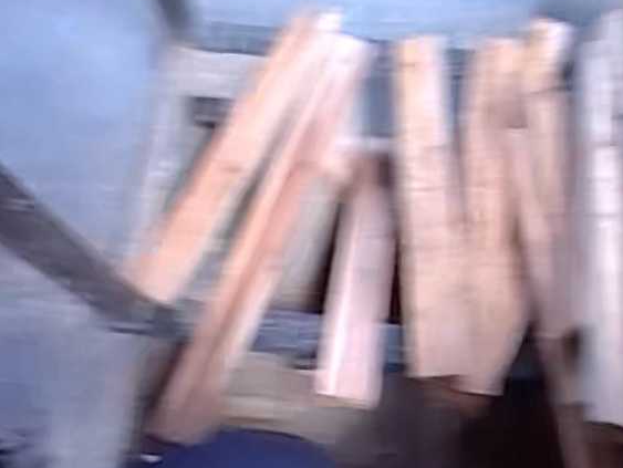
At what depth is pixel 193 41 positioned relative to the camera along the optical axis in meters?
1.18

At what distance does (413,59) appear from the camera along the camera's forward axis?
112.3cm

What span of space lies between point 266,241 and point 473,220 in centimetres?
27.9

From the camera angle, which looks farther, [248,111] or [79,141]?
[79,141]

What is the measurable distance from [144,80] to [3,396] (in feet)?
1.75

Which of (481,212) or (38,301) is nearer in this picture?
(481,212)

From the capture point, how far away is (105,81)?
52.03 inches

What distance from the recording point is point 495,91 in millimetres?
1089

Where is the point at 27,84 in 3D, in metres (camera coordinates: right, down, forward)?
(-0.473, -0.250, 1.346)

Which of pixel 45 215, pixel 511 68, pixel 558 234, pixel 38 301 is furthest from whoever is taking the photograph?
pixel 38 301

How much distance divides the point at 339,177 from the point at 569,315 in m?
0.48

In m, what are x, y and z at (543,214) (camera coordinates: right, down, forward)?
(0.301, -0.026, 0.998)

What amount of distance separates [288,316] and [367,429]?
237 mm

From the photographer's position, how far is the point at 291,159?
3.636 feet

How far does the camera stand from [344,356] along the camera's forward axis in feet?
3.38

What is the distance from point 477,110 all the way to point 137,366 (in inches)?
24.37

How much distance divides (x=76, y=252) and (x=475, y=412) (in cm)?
60.4

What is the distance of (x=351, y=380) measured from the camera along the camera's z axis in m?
1.03

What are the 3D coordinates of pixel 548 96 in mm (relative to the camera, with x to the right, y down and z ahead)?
(325, -188, 1055)

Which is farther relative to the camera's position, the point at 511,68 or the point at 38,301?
the point at 38,301

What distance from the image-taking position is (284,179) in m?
1.10

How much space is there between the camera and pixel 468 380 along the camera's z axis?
0.95 m

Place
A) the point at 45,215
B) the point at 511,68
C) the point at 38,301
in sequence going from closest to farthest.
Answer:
the point at 45,215
the point at 511,68
the point at 38,301
